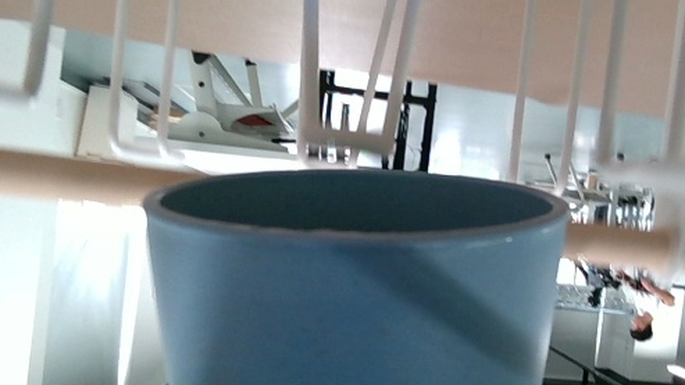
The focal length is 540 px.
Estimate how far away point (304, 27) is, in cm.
21.9
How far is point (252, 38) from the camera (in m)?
0.505
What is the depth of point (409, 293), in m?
0.077
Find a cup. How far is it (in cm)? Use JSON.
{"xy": [350, 360], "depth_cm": 7.9}
